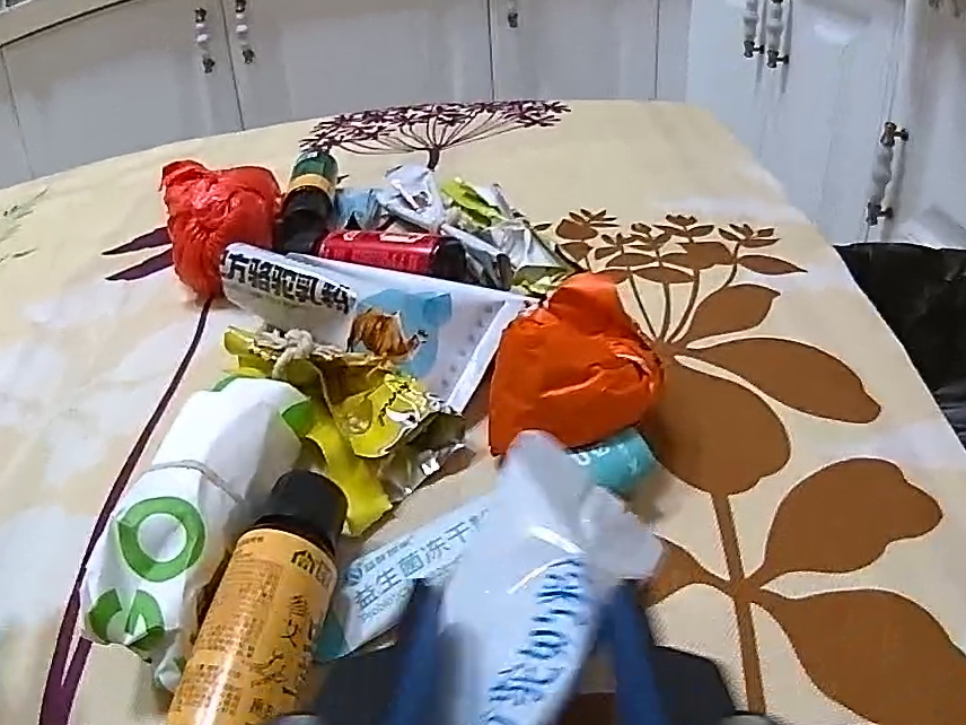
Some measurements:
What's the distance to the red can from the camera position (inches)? 9.0
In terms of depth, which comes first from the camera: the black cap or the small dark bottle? black cap
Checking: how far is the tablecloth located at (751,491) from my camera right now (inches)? 6.8
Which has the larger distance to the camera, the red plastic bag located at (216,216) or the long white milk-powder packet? red plastic bag
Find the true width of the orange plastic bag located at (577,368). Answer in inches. 1.7
